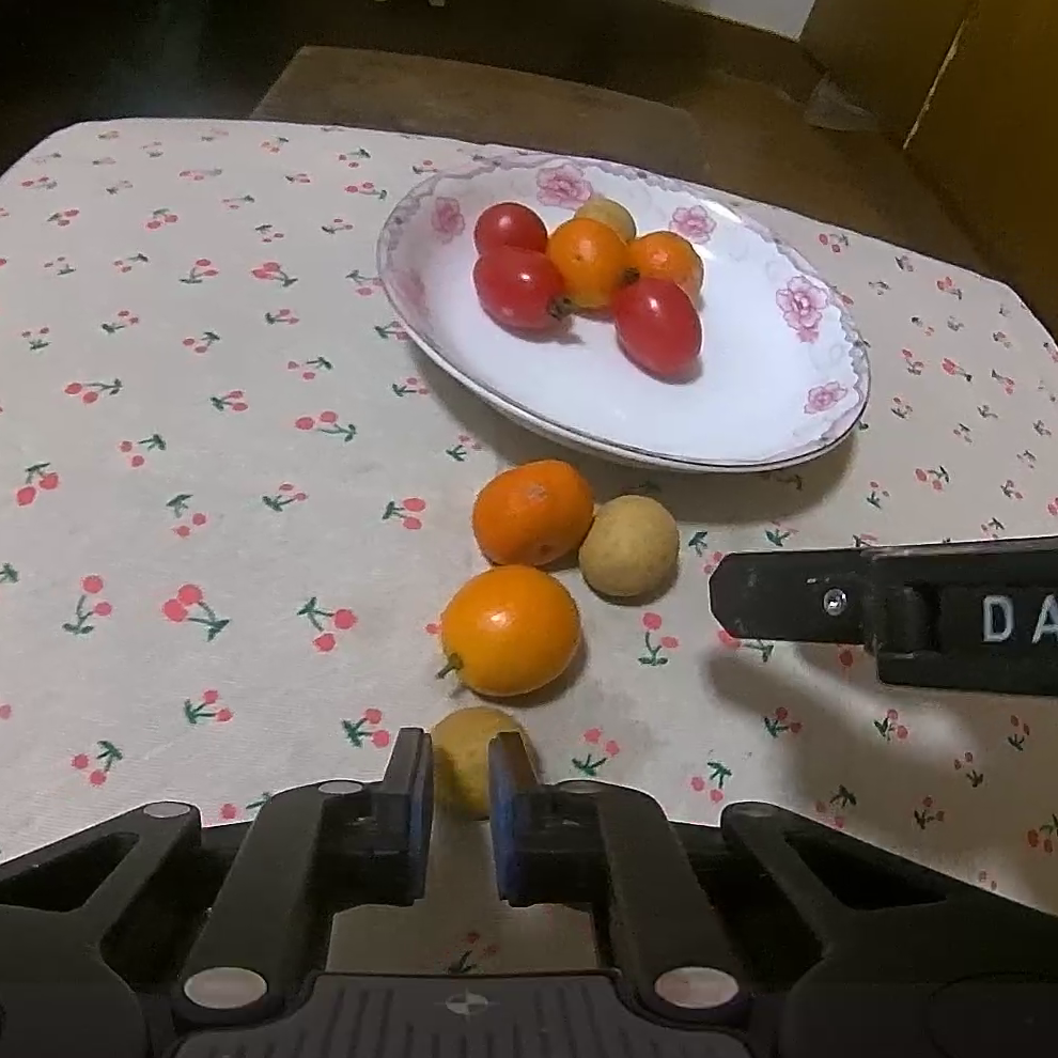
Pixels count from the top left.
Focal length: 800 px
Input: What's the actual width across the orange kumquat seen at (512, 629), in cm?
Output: Around 3.5 cm
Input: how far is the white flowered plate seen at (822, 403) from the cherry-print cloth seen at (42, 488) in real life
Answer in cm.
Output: Around 26.7 cm
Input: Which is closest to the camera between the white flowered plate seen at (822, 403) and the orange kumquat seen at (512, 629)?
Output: The orange kumquat
